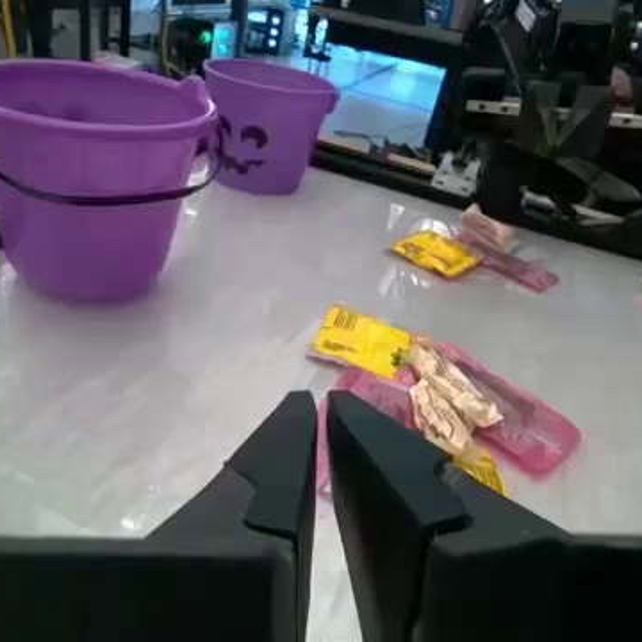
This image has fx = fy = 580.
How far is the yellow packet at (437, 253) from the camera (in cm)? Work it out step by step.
Real span: about 7.3 cm
Opposite edges: (401, 239), (470, 266)
Apparent span = sqrt((470 - 401)^2 + (266 - 239)^2) = 74 px
Distance = focal length * real span / apparent span = 580 * 7.3 / 74 = 57.2 cm
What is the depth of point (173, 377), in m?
0.360
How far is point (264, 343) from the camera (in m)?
0.405
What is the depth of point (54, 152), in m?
0.318
